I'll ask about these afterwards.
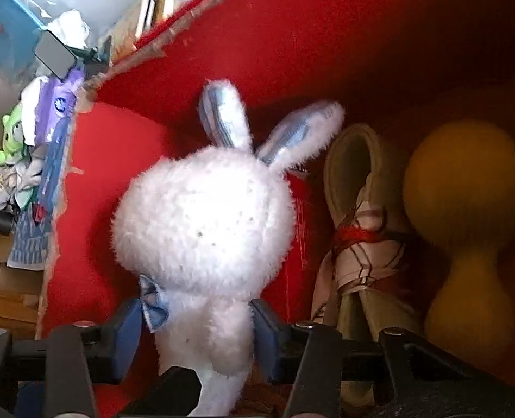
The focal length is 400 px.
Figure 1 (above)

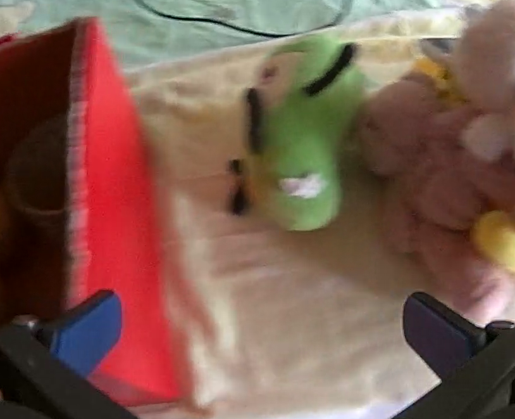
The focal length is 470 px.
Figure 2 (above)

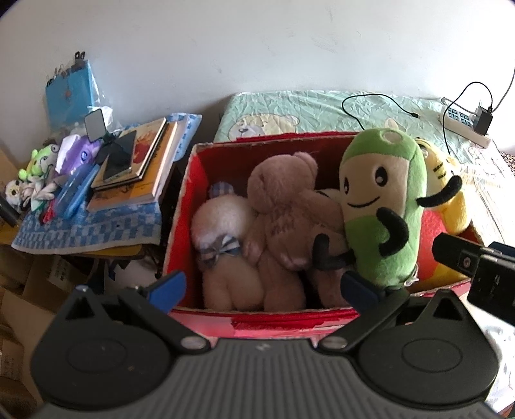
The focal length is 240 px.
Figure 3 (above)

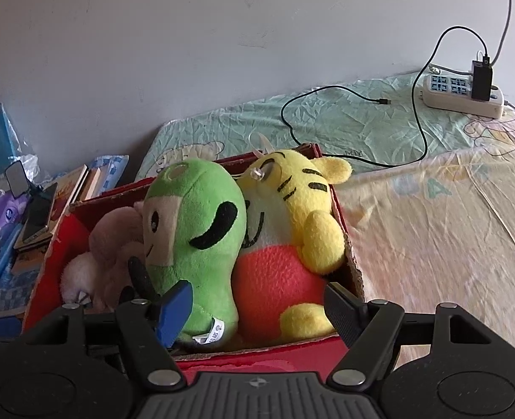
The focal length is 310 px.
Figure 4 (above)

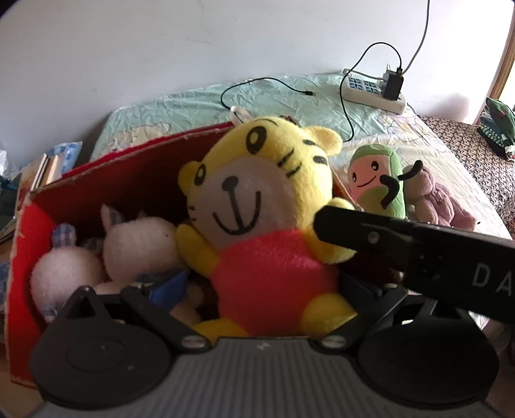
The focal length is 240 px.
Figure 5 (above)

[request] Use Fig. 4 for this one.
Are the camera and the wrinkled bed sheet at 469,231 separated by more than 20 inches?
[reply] Nope
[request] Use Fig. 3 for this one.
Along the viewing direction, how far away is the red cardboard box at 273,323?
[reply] About 6.2 inches
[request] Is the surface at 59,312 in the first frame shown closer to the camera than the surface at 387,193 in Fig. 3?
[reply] Nope
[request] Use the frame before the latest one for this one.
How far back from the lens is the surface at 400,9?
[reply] About 20.4 inches
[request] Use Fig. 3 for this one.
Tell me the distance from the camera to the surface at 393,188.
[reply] About 5.9 inches
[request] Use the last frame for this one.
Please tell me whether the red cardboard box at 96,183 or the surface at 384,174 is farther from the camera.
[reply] The surface at 384,174
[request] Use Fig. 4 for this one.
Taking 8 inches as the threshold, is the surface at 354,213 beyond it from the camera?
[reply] Yep
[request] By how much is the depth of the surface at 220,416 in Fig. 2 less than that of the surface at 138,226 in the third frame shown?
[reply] 4.9 inches
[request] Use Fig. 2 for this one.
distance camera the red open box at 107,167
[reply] About 8.9 inches
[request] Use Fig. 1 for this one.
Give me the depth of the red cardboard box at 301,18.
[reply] About 5.9 inches
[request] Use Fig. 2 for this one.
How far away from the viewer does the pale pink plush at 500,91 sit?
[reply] About 8.2 inches
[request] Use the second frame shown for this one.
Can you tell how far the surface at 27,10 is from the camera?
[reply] About 18.5 inches
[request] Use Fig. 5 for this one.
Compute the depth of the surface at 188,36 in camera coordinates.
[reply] About 16.3 inches
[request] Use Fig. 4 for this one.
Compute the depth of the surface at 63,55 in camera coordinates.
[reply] About 22.6 inches
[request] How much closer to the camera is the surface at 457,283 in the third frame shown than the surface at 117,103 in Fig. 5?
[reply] 13.2 inches
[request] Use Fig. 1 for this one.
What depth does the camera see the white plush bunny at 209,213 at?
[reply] About 6.0 inches
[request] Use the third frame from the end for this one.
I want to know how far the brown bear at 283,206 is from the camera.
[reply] About 8.1 inches
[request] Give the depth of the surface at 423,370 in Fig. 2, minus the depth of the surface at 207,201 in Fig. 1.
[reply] 4.0 inches
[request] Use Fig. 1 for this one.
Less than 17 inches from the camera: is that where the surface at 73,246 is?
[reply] Yep
